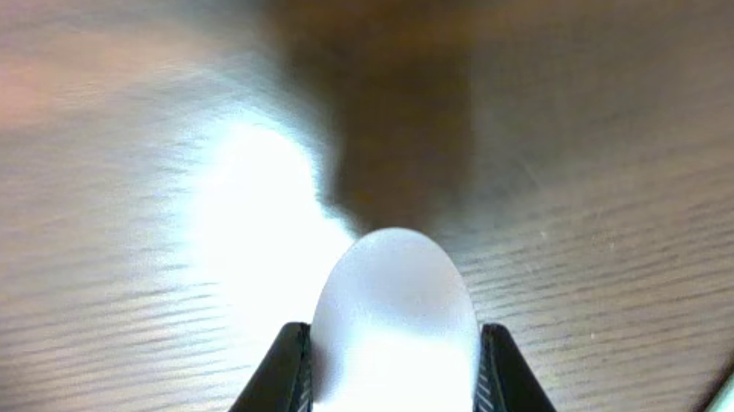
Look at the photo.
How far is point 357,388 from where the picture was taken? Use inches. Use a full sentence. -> Judging by eye, point 357,388 is 3.8 in from the camera.
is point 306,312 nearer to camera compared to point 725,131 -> no
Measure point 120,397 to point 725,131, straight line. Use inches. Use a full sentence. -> A string stretched from point 120,397 to point 725,131 would measure 6.7 in.
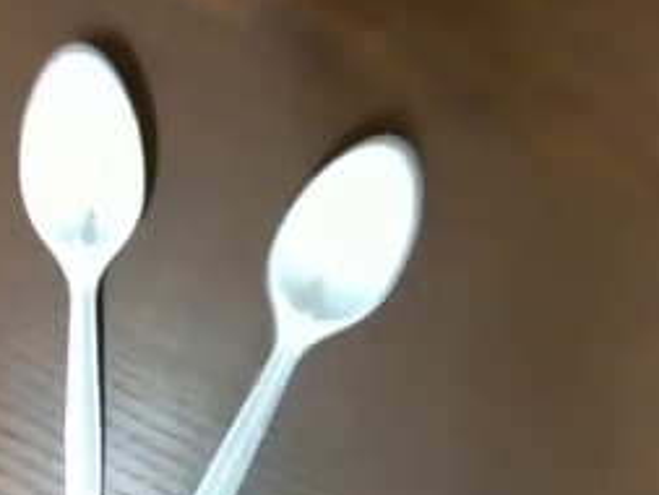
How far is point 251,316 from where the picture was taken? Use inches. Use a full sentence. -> Judging by eye, point 251,316 is 10.5 in from the camera.
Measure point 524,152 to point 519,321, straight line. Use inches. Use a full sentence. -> A string stretched from point 524,152 to point 519,321 would measure 2.1 in.
